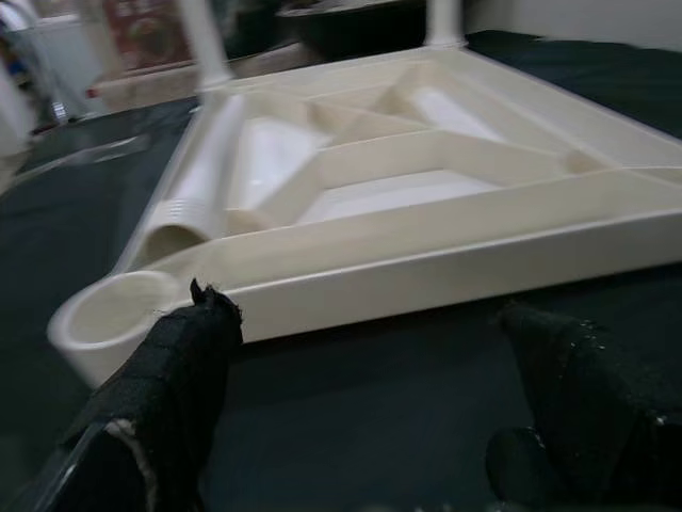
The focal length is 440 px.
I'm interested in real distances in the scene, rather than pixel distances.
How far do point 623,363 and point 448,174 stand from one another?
27.4cm

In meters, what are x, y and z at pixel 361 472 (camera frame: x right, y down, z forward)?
(0.006, 0.082, 0.165)

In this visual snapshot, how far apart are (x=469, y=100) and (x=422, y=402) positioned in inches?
13.11

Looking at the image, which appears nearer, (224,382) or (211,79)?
(224,382)

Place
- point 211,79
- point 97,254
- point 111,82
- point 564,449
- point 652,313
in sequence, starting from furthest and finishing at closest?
1. point 111,82
2. point 211,79
3. point 97,254
4. point 652,313
5. point 564,449

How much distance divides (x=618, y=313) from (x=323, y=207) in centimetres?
18.9

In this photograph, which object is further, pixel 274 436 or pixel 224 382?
pixel 274 436

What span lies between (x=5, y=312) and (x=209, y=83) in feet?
1.188

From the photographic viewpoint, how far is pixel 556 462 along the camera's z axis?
3.18 inches

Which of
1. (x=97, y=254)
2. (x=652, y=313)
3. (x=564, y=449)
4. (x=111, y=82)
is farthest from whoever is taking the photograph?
(x=111, y=82)

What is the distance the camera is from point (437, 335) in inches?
8.27

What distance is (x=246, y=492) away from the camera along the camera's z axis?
16.5cm

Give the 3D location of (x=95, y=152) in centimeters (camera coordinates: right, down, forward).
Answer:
(-32.3, -13.3, 55.6)

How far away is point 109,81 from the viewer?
0.976 m

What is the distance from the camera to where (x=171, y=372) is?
6.9 cm

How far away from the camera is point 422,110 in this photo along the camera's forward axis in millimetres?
425

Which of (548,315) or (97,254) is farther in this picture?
(97,254)

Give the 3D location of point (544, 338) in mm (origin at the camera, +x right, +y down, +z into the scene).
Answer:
(39, 17, 87)

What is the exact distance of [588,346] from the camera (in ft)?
0.244

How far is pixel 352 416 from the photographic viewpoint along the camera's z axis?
0.185 m

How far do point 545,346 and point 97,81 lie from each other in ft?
3.801

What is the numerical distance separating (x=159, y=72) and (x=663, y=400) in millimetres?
1133

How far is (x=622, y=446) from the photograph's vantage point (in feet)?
0.209
